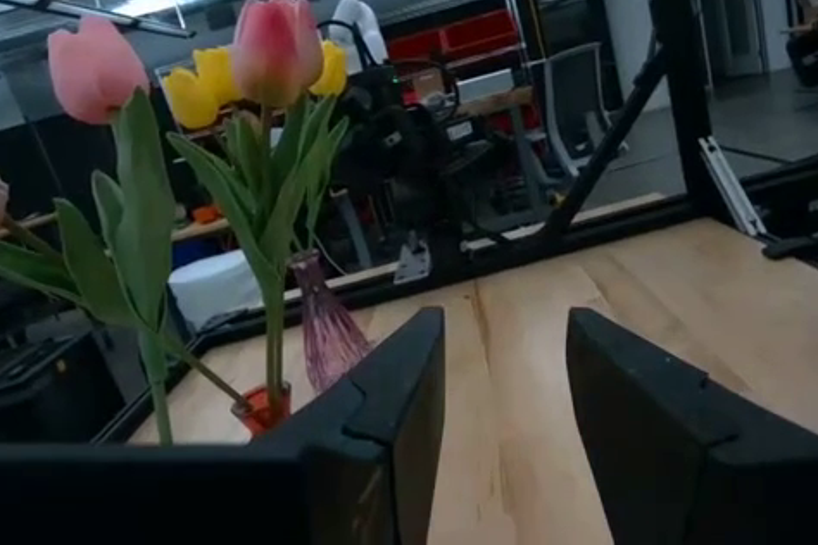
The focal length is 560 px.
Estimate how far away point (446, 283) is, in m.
0.786
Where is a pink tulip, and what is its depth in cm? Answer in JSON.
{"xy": [95, 68], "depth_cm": 21.8}
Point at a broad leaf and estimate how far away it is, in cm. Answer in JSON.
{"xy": [0, 259], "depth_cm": 22.8}
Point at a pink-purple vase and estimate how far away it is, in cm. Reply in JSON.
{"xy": [337, 345], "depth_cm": 53.9}
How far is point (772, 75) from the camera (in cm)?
527.3
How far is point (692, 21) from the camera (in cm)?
70.3
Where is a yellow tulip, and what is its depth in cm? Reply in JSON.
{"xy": [192, 102], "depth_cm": 43.4}
